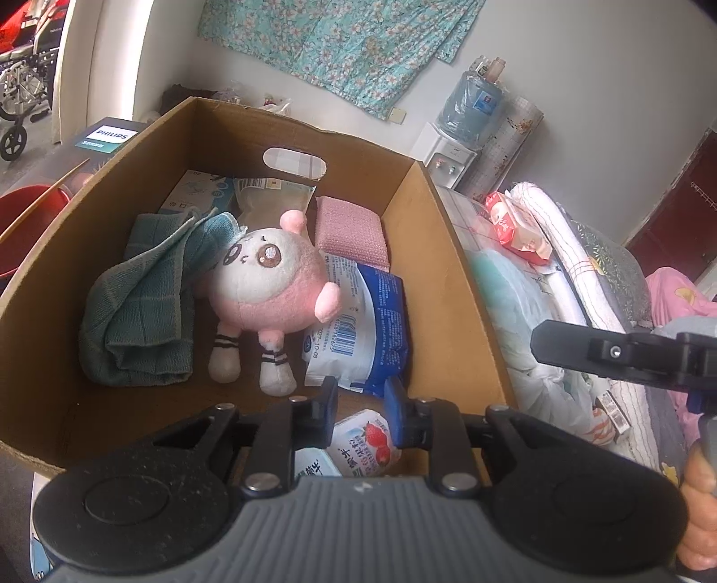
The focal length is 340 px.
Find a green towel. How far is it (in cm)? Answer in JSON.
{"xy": [139, 305], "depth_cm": 19.0}
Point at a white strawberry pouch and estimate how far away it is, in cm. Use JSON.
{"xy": [363, 444], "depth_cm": 18.0}
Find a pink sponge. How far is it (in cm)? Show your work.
Location: (350, 229)
Opposite edges: (315, 220), (386, 243)
Apparent span = √((386 - 315)² + (243 - 220)²) = 75 px
True span ≈ 8.4 cm
Depth = focal length × true span / apparent span = 340 × 8.4 / 75 = 38.1 cm
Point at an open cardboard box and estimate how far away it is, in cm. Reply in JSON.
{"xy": [449, 235], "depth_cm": 26.9}
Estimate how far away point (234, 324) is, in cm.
23.3
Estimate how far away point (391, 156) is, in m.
0.38
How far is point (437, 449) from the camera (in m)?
0.07
